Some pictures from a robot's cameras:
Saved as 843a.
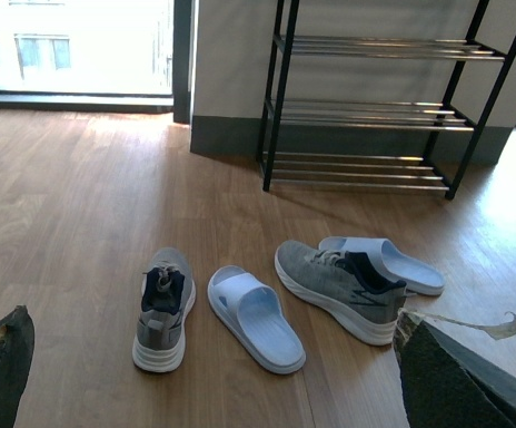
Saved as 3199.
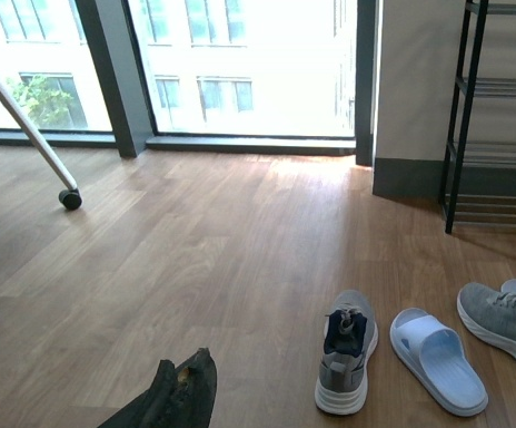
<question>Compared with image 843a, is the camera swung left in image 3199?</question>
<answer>Yes.</answer>
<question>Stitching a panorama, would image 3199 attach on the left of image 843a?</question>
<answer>Yes.</answer>
